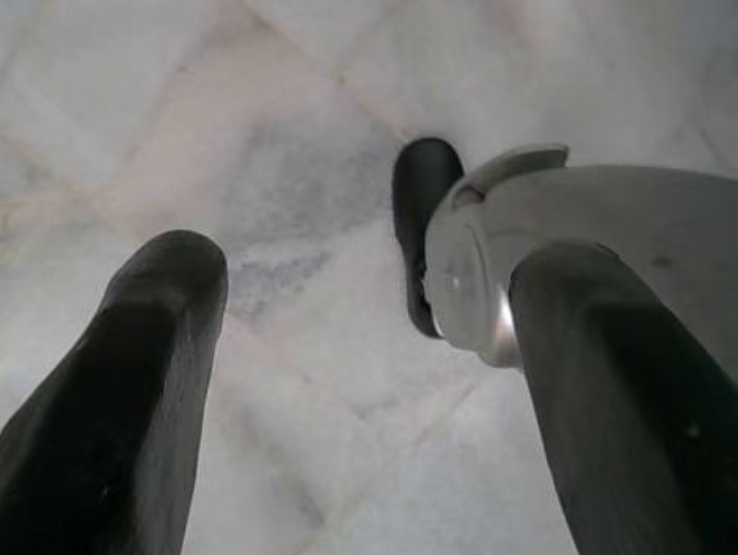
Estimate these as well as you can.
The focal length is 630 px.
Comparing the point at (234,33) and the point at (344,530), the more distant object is the point at (344,530).
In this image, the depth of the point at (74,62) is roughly 56 cm.
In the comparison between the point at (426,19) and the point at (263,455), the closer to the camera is the point at (426,19).
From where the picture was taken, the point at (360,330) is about 63 cm away.
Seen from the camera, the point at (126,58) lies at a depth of 56 cm.
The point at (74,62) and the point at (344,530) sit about 54 cm from each other.
